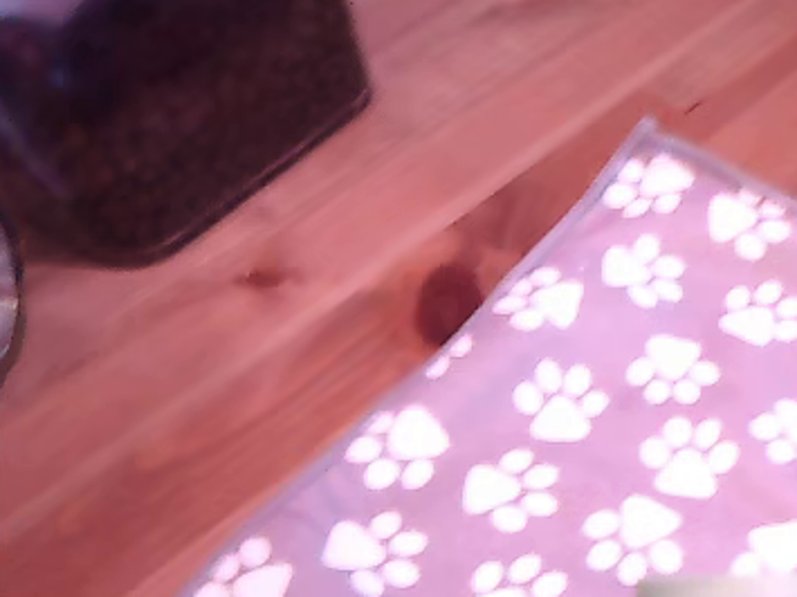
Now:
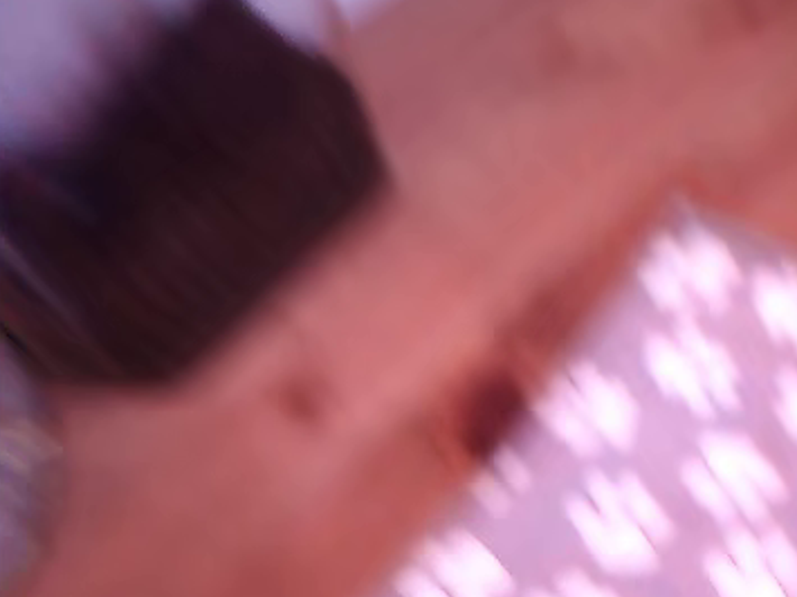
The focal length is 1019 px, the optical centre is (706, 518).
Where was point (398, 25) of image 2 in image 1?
out of view
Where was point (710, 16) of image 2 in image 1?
out of view
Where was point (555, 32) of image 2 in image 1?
out of view
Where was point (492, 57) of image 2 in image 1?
out of view
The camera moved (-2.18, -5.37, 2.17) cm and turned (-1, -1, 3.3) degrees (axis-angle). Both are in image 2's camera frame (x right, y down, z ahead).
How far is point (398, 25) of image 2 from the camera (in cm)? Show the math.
Match in image 1: out of view, so can't triangulate
Estimated depth ≈ 61.8 cm
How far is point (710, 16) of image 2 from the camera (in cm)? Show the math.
Match in image 1: out of view, so can't triangulate
Estimated depth ≈ 61.0 cm
